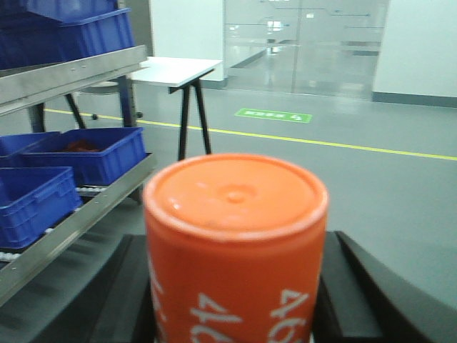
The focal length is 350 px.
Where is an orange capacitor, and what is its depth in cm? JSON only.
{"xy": [235, 250], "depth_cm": 7.1}
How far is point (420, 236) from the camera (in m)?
1.830
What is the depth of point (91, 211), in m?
1.394
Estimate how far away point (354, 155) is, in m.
2.759
